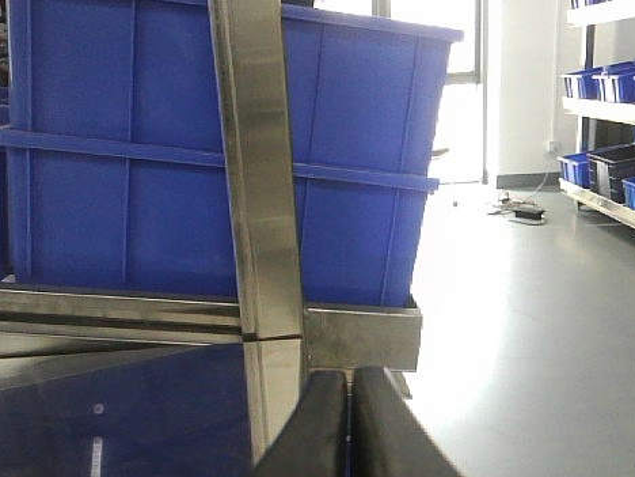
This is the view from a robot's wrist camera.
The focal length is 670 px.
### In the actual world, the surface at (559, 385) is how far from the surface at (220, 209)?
Approximately 204.3 cm.

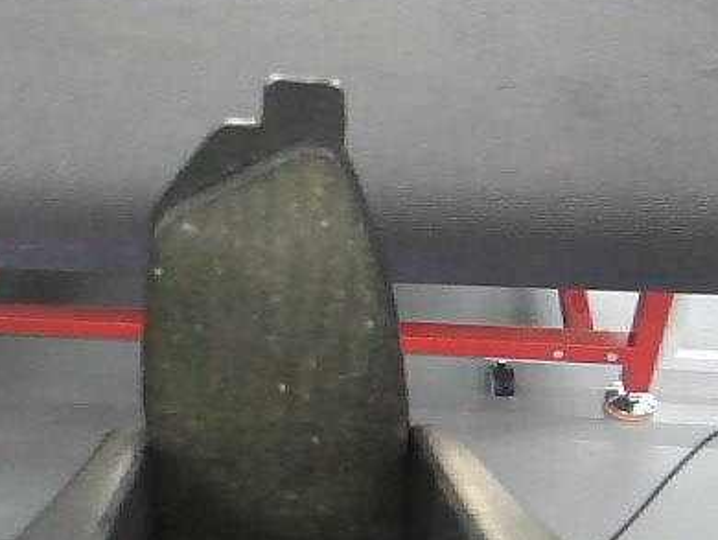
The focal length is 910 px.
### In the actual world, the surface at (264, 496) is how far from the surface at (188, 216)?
Approximately 3.9 cm.

